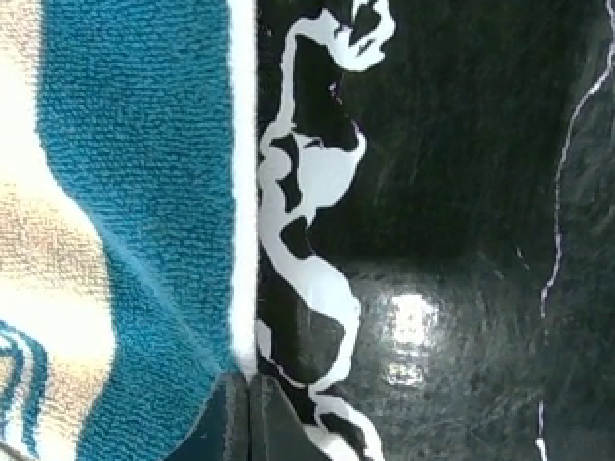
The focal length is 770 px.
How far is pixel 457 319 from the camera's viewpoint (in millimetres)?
178

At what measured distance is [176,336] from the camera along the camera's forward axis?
6.60 inches

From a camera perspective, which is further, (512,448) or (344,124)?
(512,448)

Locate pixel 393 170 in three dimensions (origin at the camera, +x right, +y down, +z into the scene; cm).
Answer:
(1.8, -1.3, 16.9)

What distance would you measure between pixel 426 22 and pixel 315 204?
45 mm

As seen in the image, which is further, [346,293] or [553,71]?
[346,293]

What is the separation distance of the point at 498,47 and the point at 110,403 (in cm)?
11.8

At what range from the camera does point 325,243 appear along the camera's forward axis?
6.96 inches

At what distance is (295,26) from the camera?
162mm

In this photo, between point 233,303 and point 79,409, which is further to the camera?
point 79,409

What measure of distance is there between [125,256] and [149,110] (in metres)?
0.033

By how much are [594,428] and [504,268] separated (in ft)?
0.153

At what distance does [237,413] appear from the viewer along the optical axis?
120mm

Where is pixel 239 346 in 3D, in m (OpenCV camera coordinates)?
(-0.015, 0.025, 0.161)

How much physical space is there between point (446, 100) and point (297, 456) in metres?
0.090

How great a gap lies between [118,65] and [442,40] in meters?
0.067

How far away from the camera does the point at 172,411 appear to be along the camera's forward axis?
0.173 metres

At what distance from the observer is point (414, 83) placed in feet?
0.534

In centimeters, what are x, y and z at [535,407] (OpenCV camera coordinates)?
(5.4, 4.2, 18.3)

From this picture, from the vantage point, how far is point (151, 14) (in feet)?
0.516

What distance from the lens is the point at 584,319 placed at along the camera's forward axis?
174 mm
